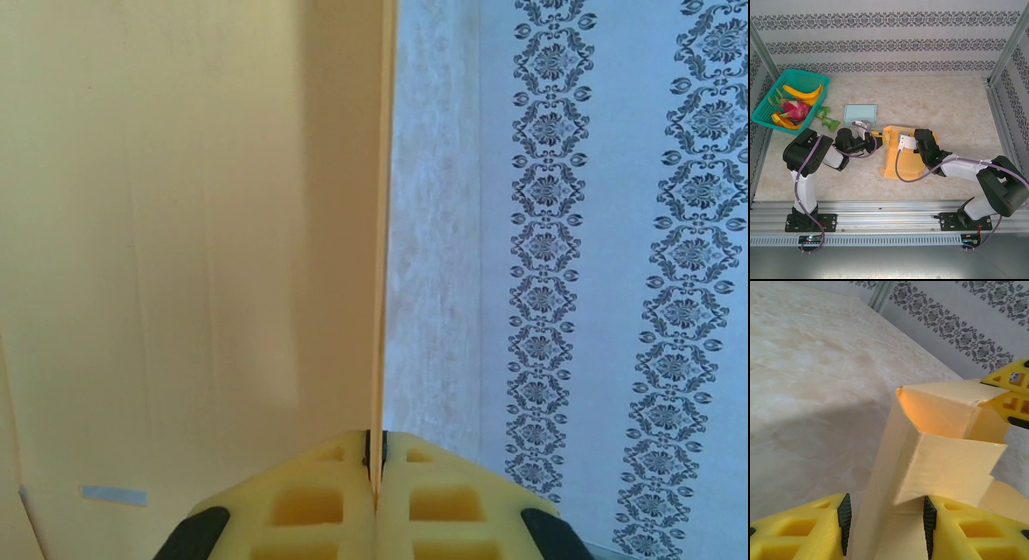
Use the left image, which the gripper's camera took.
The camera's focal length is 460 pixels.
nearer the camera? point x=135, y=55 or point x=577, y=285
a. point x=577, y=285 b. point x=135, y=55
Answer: b
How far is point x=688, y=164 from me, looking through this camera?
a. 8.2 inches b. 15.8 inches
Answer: b
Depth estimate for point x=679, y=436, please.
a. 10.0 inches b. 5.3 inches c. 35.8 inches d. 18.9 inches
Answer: d
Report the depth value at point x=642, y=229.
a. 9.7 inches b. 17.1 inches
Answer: b
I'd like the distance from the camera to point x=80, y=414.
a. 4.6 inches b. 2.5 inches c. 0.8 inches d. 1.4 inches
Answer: a
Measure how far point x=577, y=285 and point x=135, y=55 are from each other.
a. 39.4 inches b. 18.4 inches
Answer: b
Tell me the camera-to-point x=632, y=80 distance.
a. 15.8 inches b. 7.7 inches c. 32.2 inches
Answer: a
